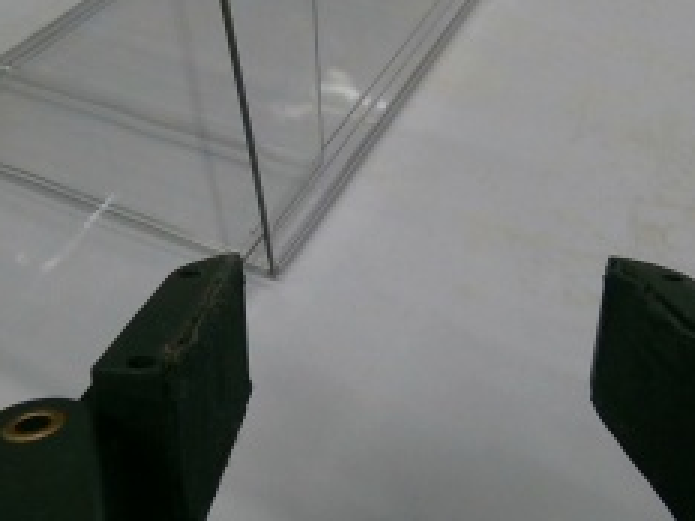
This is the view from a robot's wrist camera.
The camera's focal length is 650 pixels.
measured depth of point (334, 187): 8.1 in
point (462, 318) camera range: 6.8 in
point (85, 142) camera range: 8.8 in
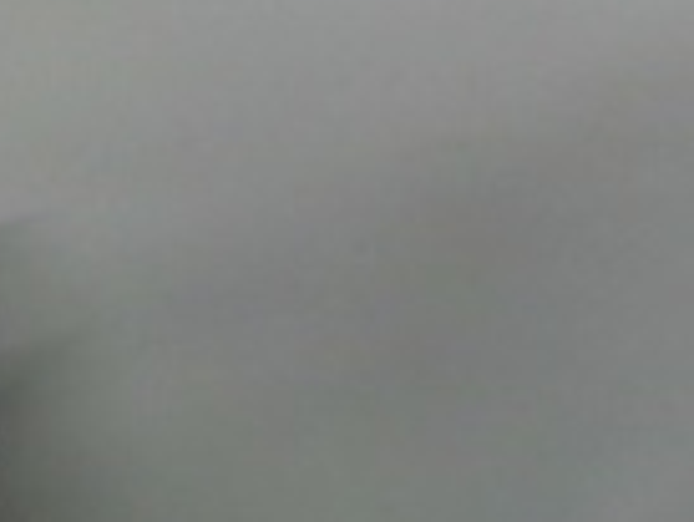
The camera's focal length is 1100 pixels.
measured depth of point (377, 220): 4.3 in
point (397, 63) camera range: 4.5 in
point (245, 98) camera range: 4.5 in
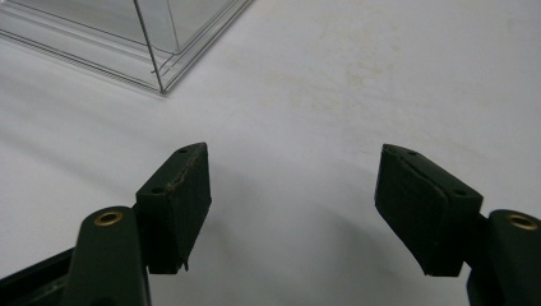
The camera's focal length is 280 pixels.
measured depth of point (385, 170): 3.6 in
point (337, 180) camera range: 5.0 in
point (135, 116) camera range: 5.5 in
